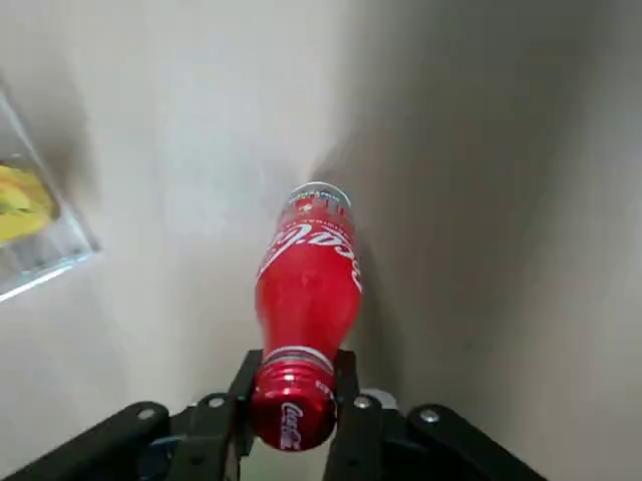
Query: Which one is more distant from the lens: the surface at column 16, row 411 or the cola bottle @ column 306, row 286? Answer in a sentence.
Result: When the surface at column 16, row 411 and the cola bottle @ column 306, row 286 are compared by camera distance, the farther is the surface at column 16, row 411.
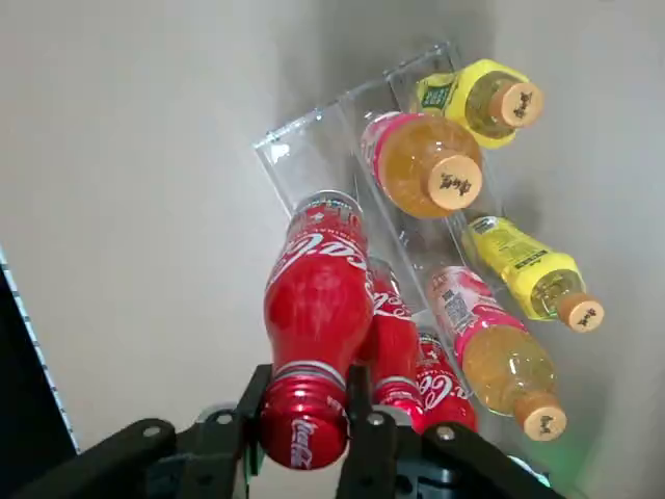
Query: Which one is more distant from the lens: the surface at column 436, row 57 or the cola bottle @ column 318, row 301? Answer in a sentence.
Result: When the surface at column 436, row 57 and the cola bottle @ column 318, row 301 are compared by camera distance, the farther is the surface at column 436, row 57.
